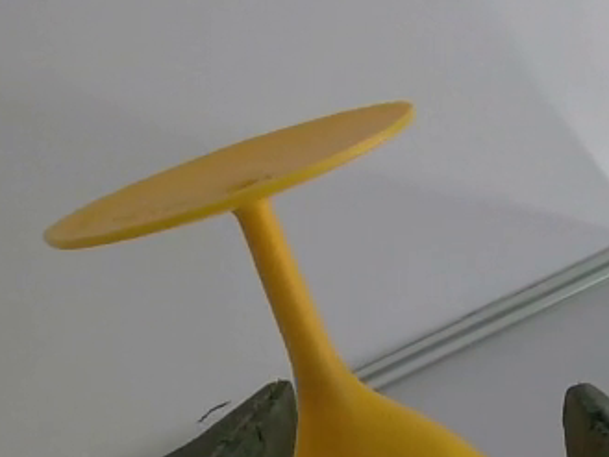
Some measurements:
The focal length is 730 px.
the spot at pixel column 169, row 160-the spot at pixel column 387, row 174 closer to camera: the spot at pixel column 169, row 160
estimated depth of the spot at pixel column 458, row 73: 0.50 metres
the spot at pixel column 358, row 363 depth from viewpoint: 0.85 metres
sensor-to-spot at pixel column 285, row 45 distance: 0.42 metres
further back: the spot at pixel column 595, row 293 or the spot at pixel column 313, row 209: the spot at pixel column 595, row 293
